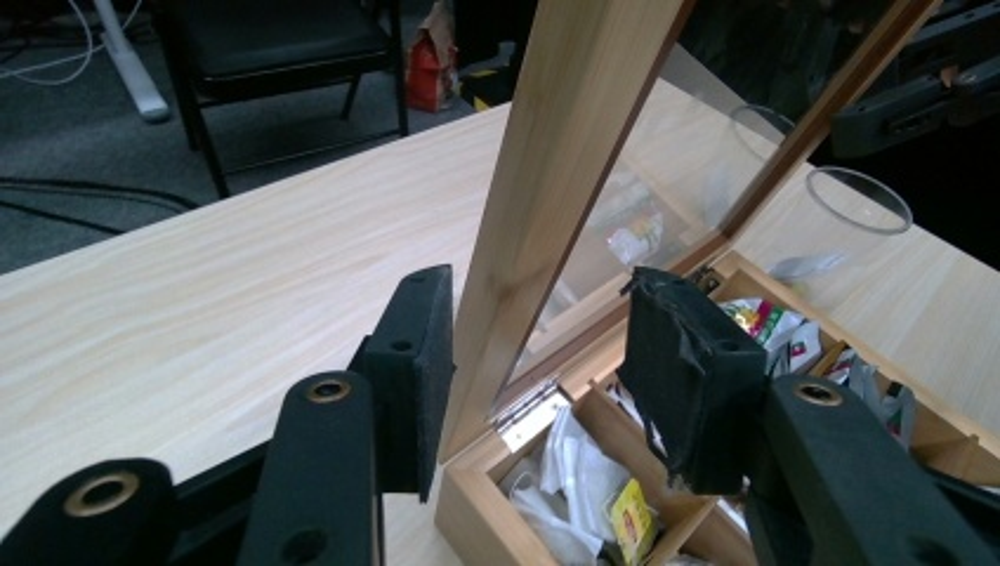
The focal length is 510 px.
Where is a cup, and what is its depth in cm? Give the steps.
Pixel: (852, 215)
Endpoints: (796, 209), (872, 258)
Apparent span = √((872 - 796)² + (258 - 209)²) = 90 px
True span ≈ 6.1 cm
Distance = focal length · true span / apparent span = 510 · 6.1 / 90 = 34.6 cm
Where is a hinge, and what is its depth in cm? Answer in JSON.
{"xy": [527, 418], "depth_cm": 22.6}
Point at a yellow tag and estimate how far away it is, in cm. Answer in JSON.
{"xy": [630, 512], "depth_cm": 21.8}
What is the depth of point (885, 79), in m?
0.248
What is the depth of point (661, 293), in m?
0.095
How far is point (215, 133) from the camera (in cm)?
139.3
